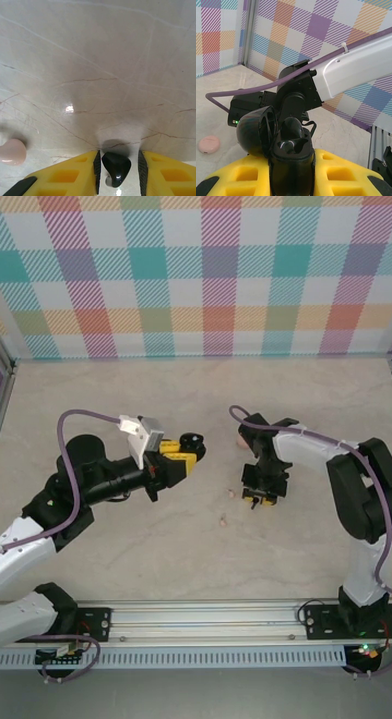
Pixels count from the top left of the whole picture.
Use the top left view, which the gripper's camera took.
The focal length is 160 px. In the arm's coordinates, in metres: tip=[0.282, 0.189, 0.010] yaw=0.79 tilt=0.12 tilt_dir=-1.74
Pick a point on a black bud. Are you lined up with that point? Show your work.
Black bud: pixel (116, 169)
Spot straight below the gripper: (118, 159)
Gap right in the picture ≈ -0.001 m
Gap up in the picture ≈ 0.000 m
Picture right, in the arm's axes = (cos(yaw), sin(yaw)) = (cos(0.79), sin(0.79)) = (0.704, 0.710)
Picture up, in the arm's axes = (-sin(yaw), cos(yaw)) = (-0.710, 0.704)
Move = gap right × picture right + gap up × picture up = -0.001 × (0.704, 0.710) + 0.000 × (-0.710, 0.704) = (-0.001, -0.001) m
New position = tip + move = (0.282, 0.189) + (-0.001, -0.001) = (0.281, 0.188) m
Distance to move = √((-0.001)² + (-0.001)²) = 0.001 m
Lined up (within 0.02 m)? 0.001 < 0.02, so yes
